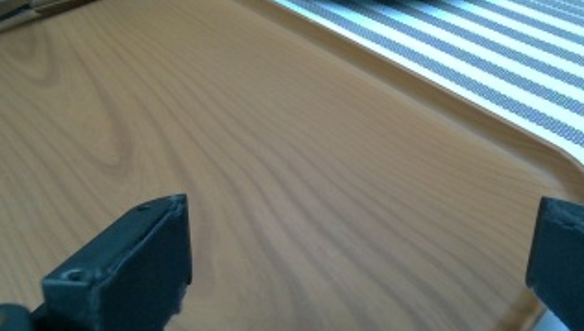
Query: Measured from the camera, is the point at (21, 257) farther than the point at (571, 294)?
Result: yes
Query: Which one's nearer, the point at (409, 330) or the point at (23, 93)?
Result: the point at (409, 330)
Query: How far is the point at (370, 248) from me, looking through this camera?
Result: 15.4 centimeters
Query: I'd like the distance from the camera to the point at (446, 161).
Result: 18.1 centimeters
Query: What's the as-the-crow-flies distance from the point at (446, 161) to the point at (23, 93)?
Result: 24.0 centimeters
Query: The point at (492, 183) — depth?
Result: 17.0 centimeters
